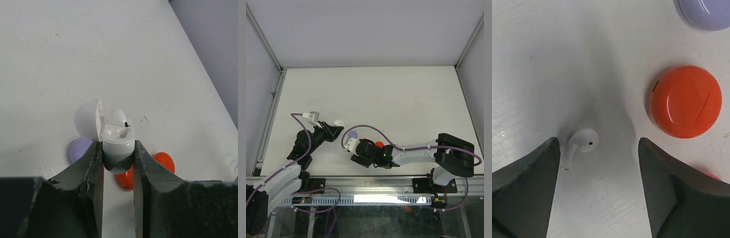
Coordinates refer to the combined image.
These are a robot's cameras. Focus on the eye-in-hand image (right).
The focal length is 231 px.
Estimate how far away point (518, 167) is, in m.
0.09
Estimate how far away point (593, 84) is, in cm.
15.1
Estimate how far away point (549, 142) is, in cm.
13.2
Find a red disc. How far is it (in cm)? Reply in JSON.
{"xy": [685, 101], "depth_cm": 14.5}
